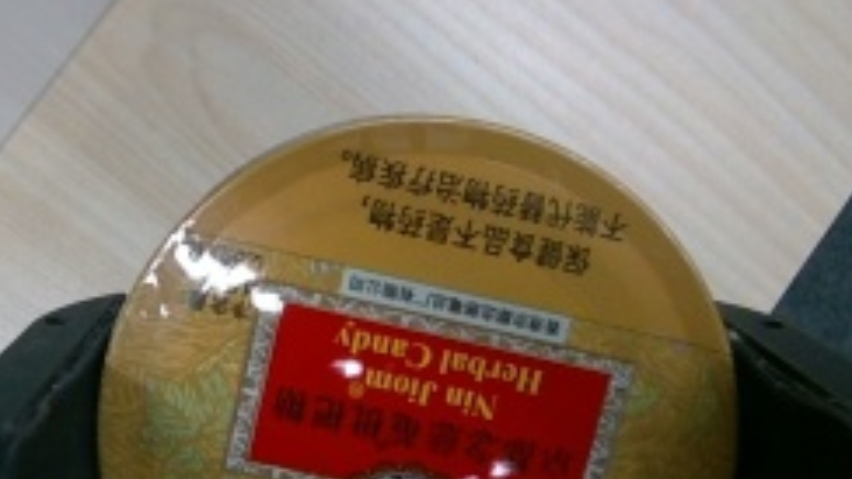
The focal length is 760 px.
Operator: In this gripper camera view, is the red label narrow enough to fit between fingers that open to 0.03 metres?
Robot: Yes
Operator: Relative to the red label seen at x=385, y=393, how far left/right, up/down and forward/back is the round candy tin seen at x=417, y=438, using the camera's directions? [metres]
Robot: right 0.003, down 0.004, forward 0.001
